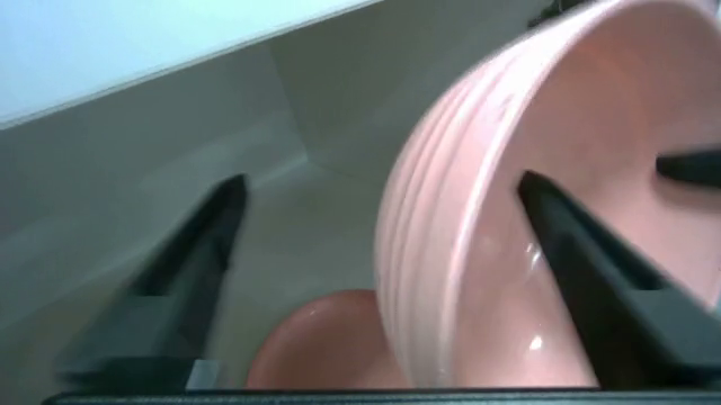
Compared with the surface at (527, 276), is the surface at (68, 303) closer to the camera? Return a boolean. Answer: false
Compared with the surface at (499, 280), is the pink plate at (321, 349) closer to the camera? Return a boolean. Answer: false
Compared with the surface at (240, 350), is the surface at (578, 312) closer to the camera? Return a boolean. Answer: true
